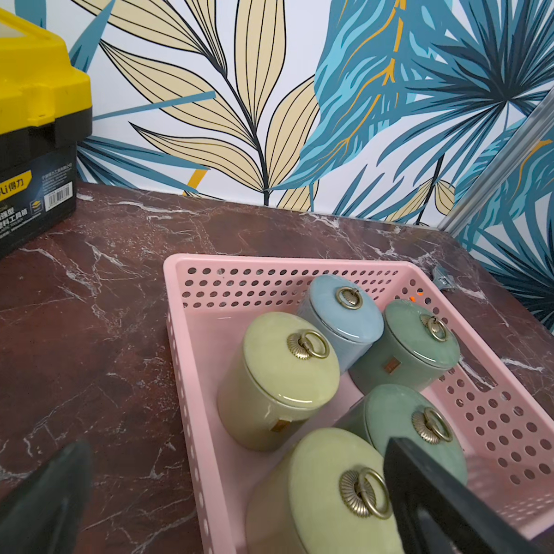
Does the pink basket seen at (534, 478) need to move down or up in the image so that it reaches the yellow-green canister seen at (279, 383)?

Up.

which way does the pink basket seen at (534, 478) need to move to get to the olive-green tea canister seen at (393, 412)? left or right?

Left.

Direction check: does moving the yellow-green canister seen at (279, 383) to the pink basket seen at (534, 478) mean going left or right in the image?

Right.

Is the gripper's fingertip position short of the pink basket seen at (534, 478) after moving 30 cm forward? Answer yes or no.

No.

